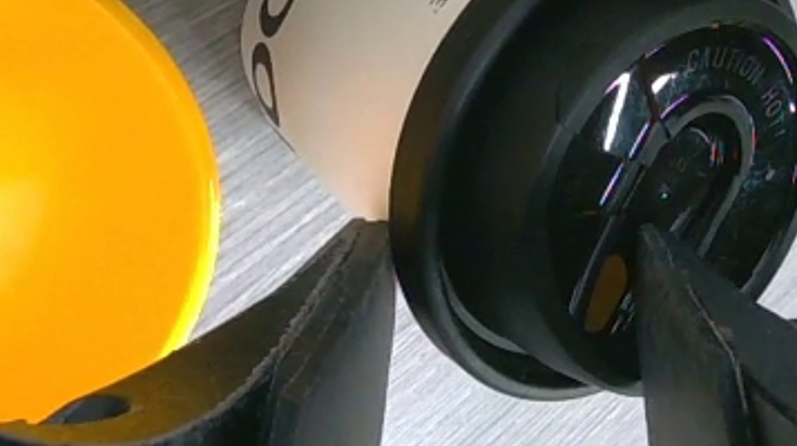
Robot self-check: advance 0.9 cm in gripper direction; still short of the orange bowl at (16, 163)? Return a boolean. True
In the left-right direction, how far is the orange bowl at (16, 163) from the fingers? (in centimeters) Roughly is fine. 10 left
